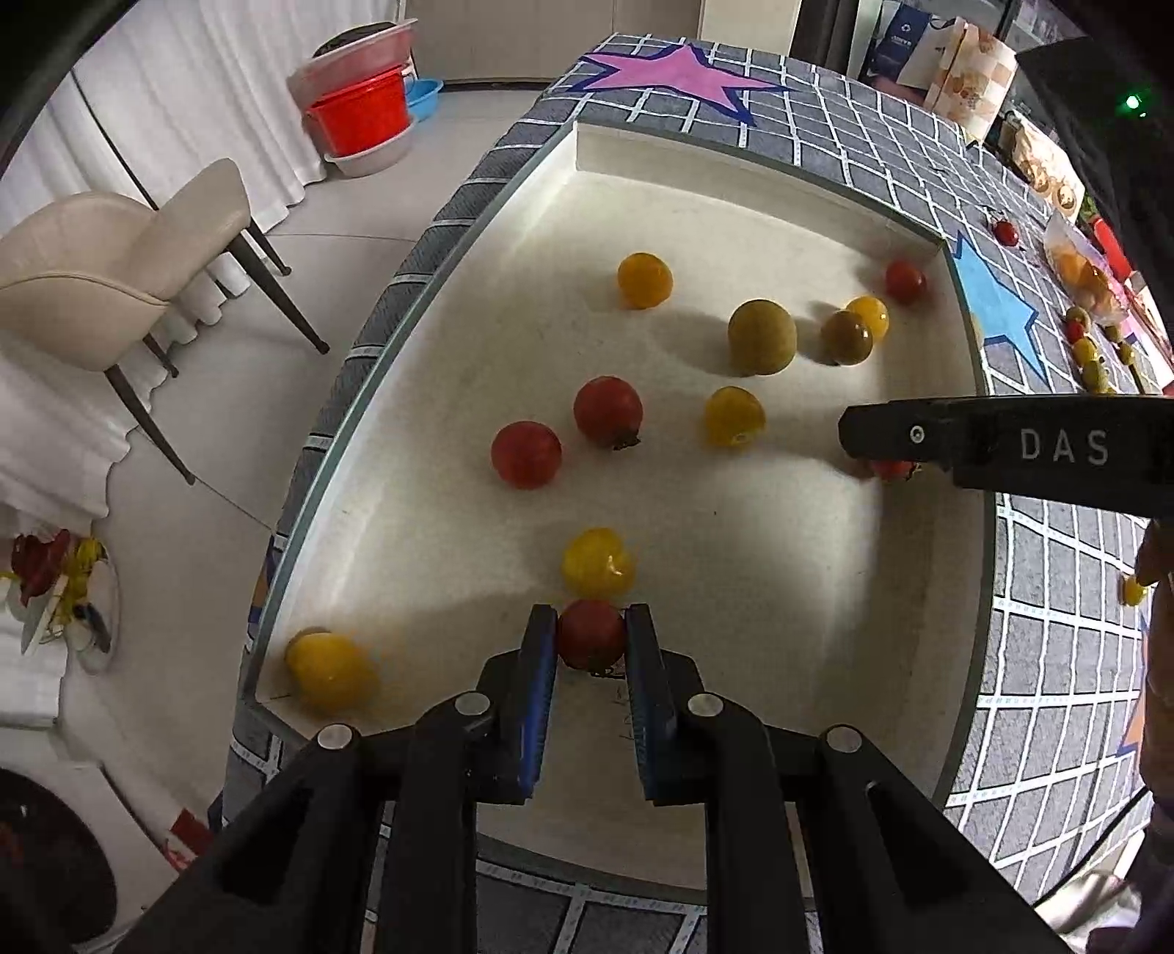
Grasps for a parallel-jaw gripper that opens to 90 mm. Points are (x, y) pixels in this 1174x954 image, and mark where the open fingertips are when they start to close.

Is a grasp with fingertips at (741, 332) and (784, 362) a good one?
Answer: No

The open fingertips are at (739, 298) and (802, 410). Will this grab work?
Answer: Yes

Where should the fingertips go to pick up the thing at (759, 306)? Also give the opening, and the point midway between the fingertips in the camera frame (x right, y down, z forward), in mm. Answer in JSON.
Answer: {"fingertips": [[699, 323], [811, 384]], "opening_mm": 49, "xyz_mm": [62, -55, 156]}

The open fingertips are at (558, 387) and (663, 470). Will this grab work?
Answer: Yes

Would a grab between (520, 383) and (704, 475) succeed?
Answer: Yes

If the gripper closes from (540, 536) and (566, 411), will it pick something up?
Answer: No

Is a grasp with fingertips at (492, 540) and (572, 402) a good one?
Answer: No

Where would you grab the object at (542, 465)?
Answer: [[500, 413], [568, 521]]

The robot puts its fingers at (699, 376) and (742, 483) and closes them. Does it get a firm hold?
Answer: Yes

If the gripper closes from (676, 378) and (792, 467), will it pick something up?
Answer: Yes

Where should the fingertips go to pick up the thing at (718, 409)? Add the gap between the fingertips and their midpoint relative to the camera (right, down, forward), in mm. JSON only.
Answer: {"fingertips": [[677, 395], [782, 459]], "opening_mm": 42, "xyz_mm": [47, -25, 148]}

